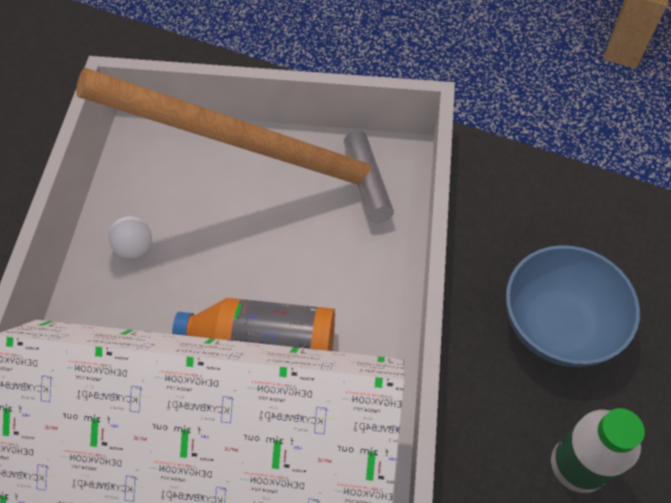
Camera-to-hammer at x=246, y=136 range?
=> About 65.5 cm.
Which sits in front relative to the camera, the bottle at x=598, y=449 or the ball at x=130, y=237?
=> The bottle.
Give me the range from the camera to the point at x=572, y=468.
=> About 58.0 cm.
